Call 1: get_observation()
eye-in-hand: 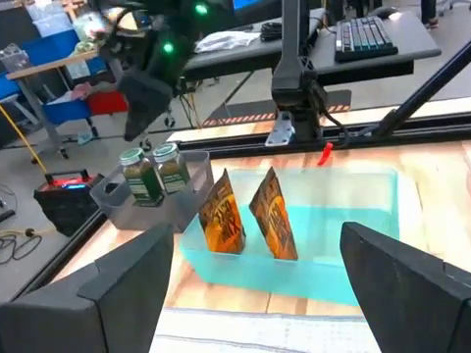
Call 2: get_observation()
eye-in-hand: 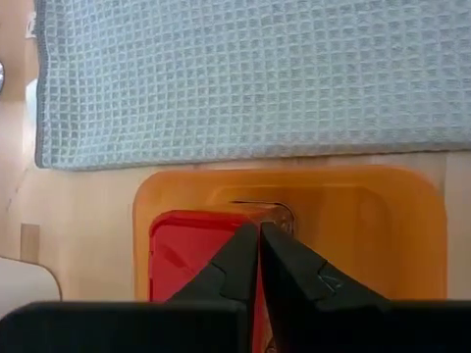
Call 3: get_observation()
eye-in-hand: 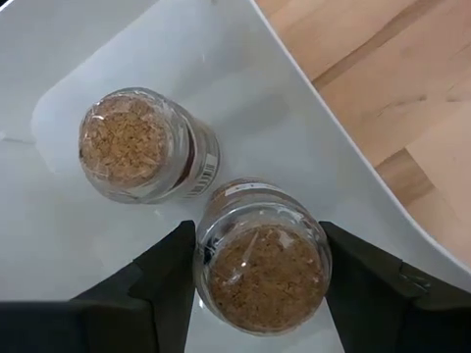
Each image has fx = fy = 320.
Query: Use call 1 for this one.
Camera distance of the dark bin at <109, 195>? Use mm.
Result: 583 mm
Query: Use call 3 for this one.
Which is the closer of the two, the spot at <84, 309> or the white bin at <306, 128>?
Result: The spot at <84, 309>
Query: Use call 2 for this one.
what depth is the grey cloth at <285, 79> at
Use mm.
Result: 189 mm
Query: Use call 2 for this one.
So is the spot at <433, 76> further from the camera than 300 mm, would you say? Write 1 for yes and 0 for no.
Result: 0
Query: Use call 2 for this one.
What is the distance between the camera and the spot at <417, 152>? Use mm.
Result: 170 mm
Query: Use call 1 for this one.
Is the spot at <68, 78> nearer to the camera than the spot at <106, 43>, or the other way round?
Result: The spot at <106, 43>
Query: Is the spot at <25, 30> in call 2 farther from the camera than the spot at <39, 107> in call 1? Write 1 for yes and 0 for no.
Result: 0
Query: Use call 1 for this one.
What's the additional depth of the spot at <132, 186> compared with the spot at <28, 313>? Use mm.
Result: 553 mm
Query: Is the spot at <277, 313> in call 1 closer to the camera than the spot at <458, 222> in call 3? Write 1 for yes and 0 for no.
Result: 0
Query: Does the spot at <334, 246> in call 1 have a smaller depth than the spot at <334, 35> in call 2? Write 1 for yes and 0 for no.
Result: 0
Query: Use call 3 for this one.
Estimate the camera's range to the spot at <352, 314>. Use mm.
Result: 79 mm
